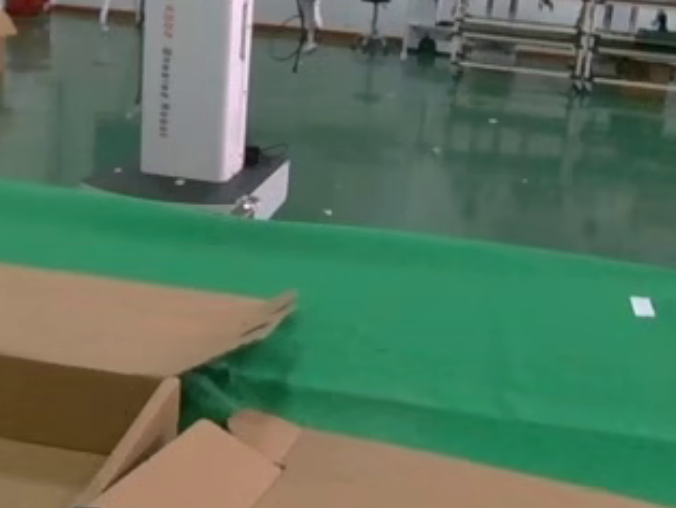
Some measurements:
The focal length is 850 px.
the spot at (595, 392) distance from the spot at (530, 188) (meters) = 3.32
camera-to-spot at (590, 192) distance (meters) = 3.79
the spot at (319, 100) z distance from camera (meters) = 5.03
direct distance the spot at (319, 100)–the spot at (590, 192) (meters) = 1.88
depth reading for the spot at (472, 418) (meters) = 0.54
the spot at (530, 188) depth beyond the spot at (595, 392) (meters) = 3.22
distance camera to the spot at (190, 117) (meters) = 2.57
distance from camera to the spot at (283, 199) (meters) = 3.02
